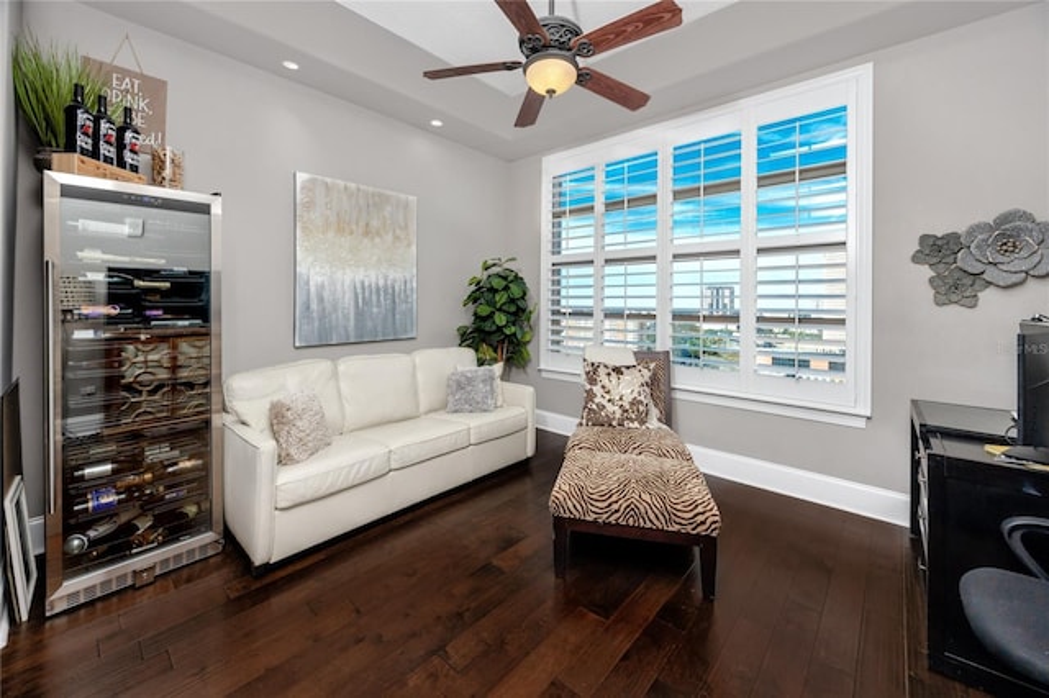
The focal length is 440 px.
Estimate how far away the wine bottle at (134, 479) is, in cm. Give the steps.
Opposite edges: (114, 486), (154, 474)
Physical span: about 21.7 cm
Apparent span = sqrt((154 - 114)^2 + (486 - 474)^2) = 42 px
Distance = focal length * physical span / apparent span = 440 * 21.7 / 42 = 227.3 cm
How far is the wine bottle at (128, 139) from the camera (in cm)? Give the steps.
Opposite edges: (129, 106), (129, 171)
Physical span: about 34.3 cm
Apparent span = 171 - 106 = 65 px
Distance = focal length * physical span / apparent span = 440 * 34.3 / 65 = 232.2 cm
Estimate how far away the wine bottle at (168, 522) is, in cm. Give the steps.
Opposite edges: (132, 522), (199, 505)
Physical span: about 37.6 cm
Apparent span = sqrt((199 - 132)^2 + (522 - 505)^2) = 69 px
Distance = focal length * physical span / apparent span = 440 * 37.6 / 69 = 239.8 cm
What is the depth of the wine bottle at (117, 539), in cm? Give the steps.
Opposite edges: (91, 555), (154, 520)
Physical span: about 36.7 cm
Apparent span = sqrt((154 - 91)^2 + (555 - 520)^2) = 72 px
Distance = focal length * physical span / apparent span = 440 * 36.7 / 72 = 224.3 cm
